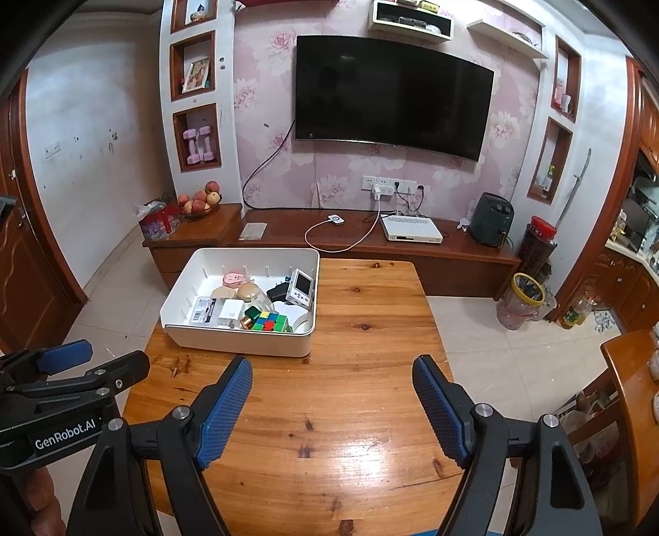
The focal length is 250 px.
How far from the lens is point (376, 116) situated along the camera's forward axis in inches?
41.89

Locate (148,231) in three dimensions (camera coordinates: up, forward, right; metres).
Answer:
(0.299, 1.002, -0.924)

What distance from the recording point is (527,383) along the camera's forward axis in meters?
1.05

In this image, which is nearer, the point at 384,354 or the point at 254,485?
the point at 254,485

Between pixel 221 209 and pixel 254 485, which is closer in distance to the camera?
pixel 254 485

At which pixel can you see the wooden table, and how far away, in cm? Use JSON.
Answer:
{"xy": [330, 433], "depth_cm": 36.3}

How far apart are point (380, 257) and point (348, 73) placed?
3.226ft

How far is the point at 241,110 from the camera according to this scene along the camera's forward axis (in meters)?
1.06

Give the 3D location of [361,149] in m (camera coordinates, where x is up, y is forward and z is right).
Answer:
(0.788, 1.252, 0.160)

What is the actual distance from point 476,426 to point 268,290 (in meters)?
0.53

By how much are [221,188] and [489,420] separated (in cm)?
154.8

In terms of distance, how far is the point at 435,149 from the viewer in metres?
1.17

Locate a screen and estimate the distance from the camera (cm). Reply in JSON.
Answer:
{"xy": [303, 289], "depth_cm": 54.9}

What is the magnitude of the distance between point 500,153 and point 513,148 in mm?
123

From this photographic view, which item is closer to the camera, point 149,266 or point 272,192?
point 272,192

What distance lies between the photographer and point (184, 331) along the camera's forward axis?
40.4 centimetres

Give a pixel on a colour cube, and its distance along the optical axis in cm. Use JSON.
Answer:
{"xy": [271, 322], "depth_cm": 44.8}

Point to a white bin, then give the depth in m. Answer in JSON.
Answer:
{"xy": [243, 344], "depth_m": 0.429}

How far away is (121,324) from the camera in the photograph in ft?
4.00

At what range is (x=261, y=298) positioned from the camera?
513 millimetres

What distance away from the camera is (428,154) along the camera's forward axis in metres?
1.25

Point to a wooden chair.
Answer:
[630,396]
